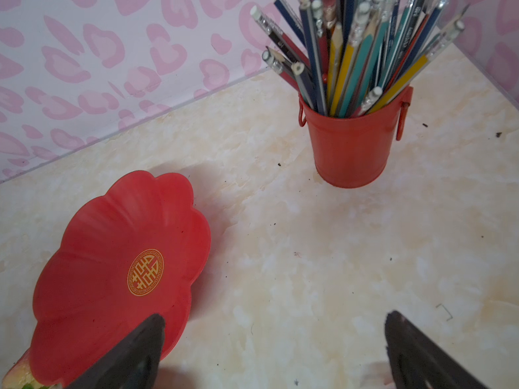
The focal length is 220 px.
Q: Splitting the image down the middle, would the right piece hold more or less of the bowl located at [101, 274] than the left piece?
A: Less
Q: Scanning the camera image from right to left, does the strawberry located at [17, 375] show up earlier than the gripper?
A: No
